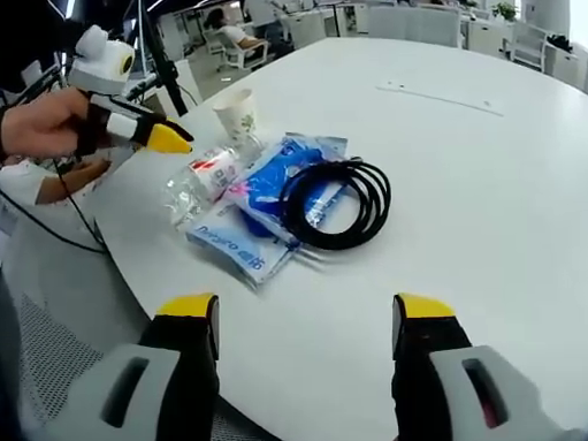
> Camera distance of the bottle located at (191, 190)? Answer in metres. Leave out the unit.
0.286
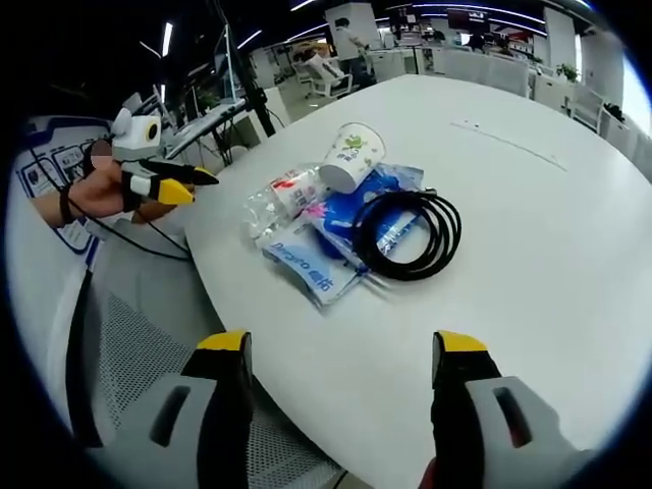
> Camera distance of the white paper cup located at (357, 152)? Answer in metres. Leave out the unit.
0.244
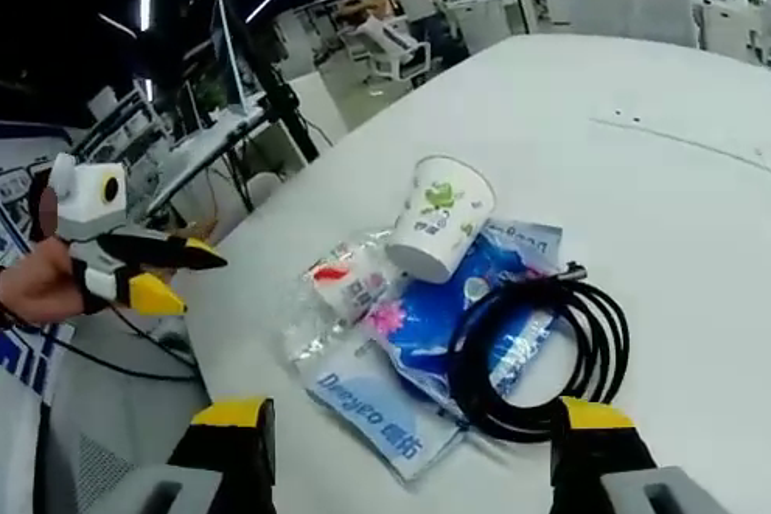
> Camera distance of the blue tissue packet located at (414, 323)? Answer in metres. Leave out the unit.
0.236
